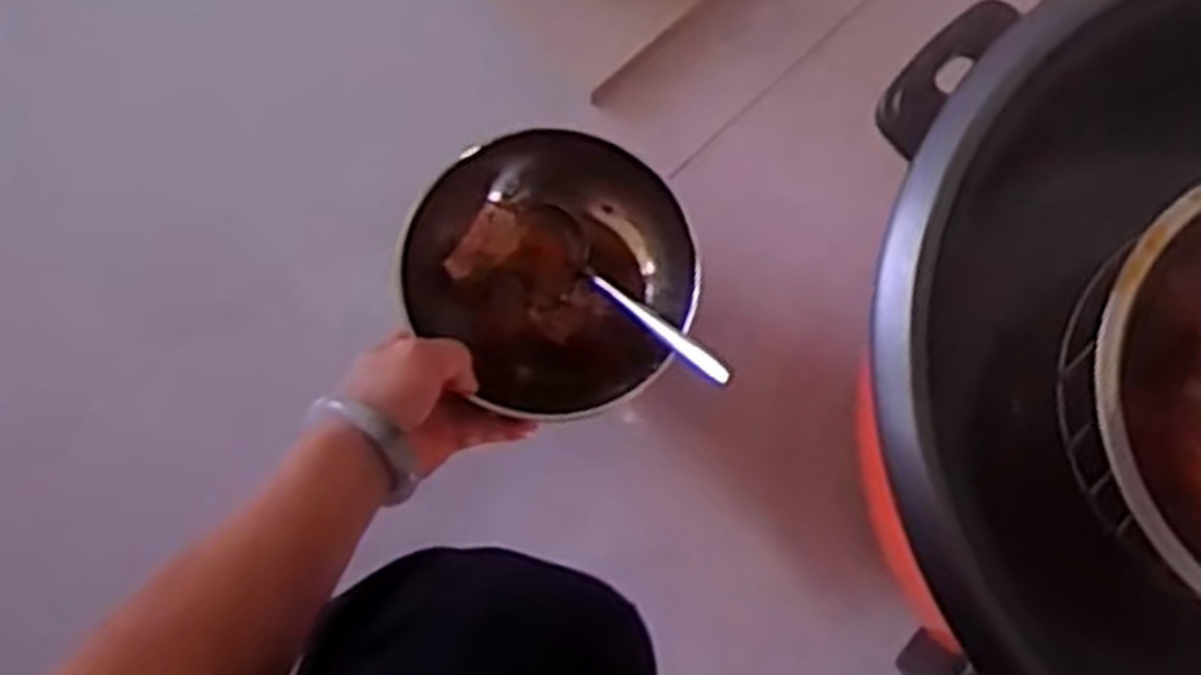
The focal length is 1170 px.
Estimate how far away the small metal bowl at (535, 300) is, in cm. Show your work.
Edges: (400, 274), (700, 274)
Physical span ≈ 17.5 cm
Span in pixels = 700 - 400 = 300 px
Depth = focal length * physical span / span in pixels = 1170 * 17.5 / 300 = 68.2 cm
